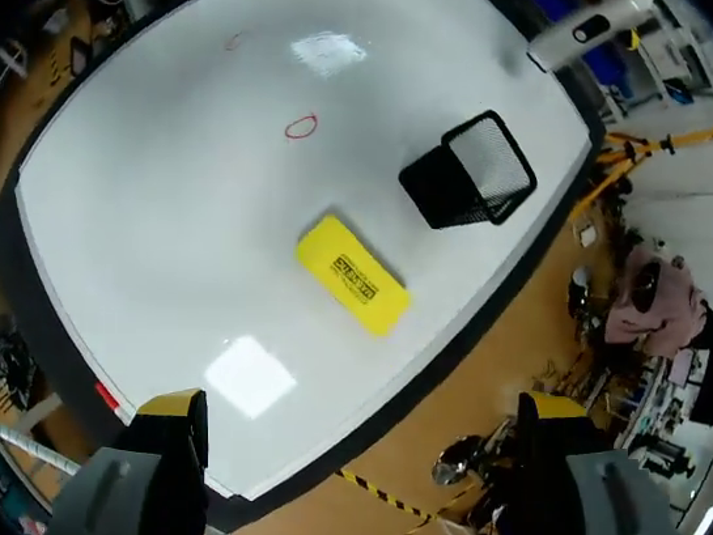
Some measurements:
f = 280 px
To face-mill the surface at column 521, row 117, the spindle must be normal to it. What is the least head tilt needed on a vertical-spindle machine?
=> 0°
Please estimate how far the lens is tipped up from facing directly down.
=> 13°
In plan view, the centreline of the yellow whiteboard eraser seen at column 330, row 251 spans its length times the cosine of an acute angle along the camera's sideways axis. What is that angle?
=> 46°
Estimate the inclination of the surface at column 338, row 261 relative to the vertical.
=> 86°
